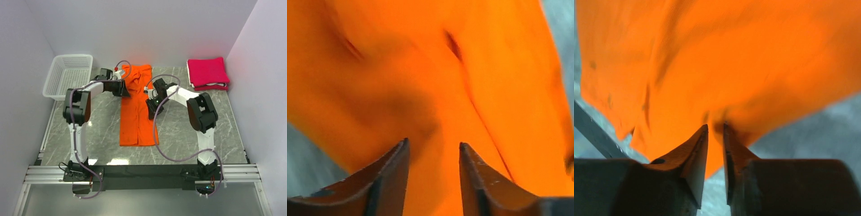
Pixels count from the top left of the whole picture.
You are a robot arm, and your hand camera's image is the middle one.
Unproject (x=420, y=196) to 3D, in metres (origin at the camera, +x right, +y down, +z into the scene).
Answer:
(-0.007, 0.060, 0.174)

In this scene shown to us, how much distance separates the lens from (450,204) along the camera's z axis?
189mm

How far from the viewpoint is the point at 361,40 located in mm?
140

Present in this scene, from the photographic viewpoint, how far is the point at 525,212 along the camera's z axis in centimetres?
3.9

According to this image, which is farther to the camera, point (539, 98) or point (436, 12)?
point (539, 98)

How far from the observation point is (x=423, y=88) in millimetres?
166

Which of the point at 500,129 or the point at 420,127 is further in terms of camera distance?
the point at 500,129

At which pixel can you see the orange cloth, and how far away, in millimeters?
(431, 56), 169 millimeters

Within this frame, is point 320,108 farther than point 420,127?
No

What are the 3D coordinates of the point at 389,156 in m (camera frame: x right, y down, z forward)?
(-0.018, 0.022, 0.114)

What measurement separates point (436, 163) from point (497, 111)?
69 millimetres

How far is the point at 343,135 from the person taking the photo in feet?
0.468

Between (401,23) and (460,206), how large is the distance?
0.139m

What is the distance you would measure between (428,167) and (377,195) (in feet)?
0.318

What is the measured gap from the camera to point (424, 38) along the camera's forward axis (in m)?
0.163

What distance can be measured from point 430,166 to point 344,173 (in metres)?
0.058

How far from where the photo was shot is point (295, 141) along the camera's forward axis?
5.15 inches

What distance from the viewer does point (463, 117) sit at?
18.9cm
